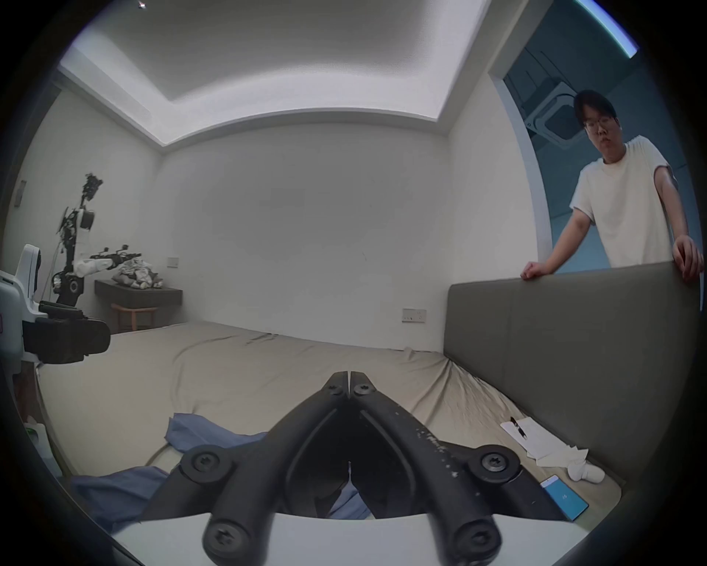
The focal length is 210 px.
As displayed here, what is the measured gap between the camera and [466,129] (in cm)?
112.8

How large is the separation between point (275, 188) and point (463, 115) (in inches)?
63.76

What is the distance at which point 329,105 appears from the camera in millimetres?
1362

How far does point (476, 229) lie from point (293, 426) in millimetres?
1404

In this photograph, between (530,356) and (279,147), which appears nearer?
(530,356)

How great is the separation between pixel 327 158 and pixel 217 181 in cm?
103.6

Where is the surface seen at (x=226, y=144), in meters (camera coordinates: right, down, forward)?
(-1.263, -1.379, 1.516)

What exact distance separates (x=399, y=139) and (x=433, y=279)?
121.4 cm

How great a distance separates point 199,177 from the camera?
4.961 ft

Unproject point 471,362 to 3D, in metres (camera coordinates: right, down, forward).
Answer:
(0.636, 0.424, 0.960)

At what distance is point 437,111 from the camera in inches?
51.60

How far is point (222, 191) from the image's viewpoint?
150.2 centimetres

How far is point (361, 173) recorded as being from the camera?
148.1cm

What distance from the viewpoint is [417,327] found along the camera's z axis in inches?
56.79

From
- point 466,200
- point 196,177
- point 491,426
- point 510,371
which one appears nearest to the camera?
point 491,426

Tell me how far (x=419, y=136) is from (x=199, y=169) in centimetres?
212.8

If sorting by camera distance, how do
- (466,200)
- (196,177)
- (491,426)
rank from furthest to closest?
(196,177) → (466,200) → (491,426)

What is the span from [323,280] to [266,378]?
0.834m

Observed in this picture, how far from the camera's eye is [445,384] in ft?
2.744

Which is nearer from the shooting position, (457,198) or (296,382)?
(296,382)

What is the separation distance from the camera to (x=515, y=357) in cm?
62.4

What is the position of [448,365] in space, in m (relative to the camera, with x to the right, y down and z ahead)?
(0.563, 0.489, 1.104)

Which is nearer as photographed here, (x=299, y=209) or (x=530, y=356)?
(x=530, y=356)
